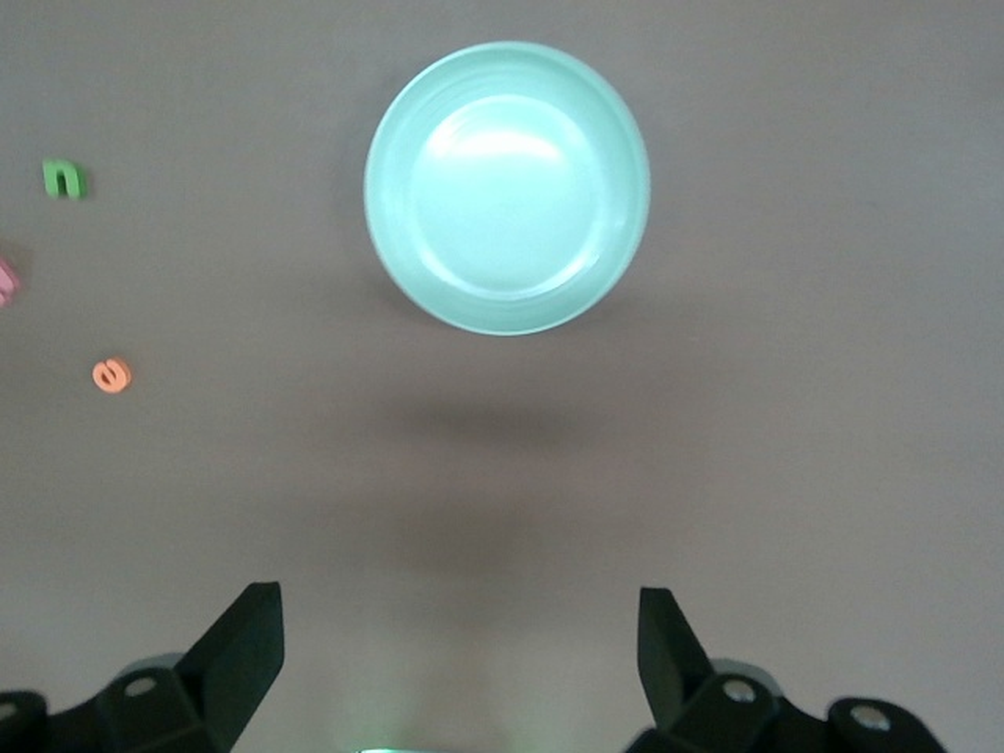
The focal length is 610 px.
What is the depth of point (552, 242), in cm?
45.9
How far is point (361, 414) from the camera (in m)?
0.498
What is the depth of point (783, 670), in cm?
59.0
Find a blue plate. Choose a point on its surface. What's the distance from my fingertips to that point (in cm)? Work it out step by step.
Where the fingertips would meet: at (466, 599), depth ~ 16.4 cm
Blue plate: at (507, 165), depth ~ 44.3 cm
Ahead = object depth - fingertip depth = 44.3 - 16.4 = 27.9 cm
Right of the fingertips ~ 1.2 cm
Down from the fingertips ~ -21.6 cm
Total distance = sqrt(ahead**2 + right**2 + down**2) = sqrt(27.9**2 + 1.2**2 + (-21.6)**2) = 35.3 cm
